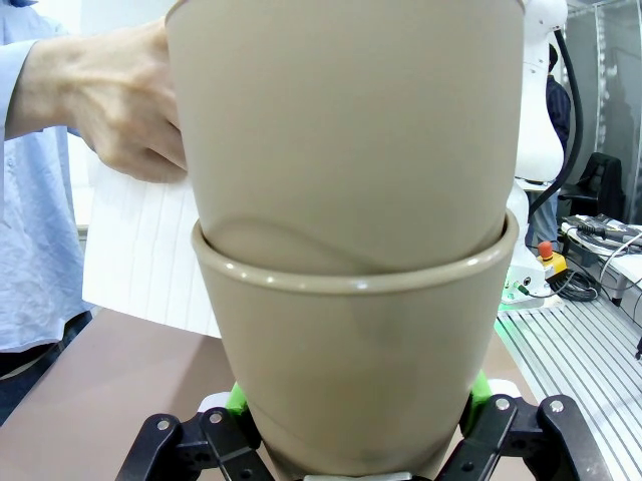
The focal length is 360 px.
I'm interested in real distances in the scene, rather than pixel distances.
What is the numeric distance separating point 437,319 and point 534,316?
2.748 feet

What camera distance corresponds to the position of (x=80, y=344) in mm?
430

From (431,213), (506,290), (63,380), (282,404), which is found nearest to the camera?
(431,213)

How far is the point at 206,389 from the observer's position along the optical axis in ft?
1.216

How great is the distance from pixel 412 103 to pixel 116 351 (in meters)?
0.500

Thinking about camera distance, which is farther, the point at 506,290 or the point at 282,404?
the point at 506,290

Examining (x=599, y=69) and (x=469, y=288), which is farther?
(x=599, y=69)

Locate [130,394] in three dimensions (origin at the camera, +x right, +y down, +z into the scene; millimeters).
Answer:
(-218, 169, 353)

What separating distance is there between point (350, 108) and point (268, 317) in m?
0.039

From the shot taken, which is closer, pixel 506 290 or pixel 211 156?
pixel 211 156

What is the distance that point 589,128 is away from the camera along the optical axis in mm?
2813

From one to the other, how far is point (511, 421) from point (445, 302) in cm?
5.0

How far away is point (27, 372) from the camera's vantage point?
0.364 metres

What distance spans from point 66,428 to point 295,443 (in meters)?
0.367

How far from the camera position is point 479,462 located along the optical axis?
68 mm

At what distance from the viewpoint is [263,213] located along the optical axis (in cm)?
6.1

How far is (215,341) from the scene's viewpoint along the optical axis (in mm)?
457

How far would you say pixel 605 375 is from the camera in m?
0.506

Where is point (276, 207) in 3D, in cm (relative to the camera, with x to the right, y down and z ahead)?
(-0.8, -0.6, 6.0)

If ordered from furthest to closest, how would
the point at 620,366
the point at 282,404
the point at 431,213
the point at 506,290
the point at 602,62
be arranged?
1. the point at 602,62
2. the point at 506,290
3. the point at 620,366
4. the point at 282,404
5. the point at 431,213

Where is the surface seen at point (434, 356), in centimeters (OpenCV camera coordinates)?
(2.3, 2.2, 6.9)

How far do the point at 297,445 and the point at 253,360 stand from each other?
30 mm

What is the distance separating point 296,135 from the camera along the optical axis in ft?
0.175
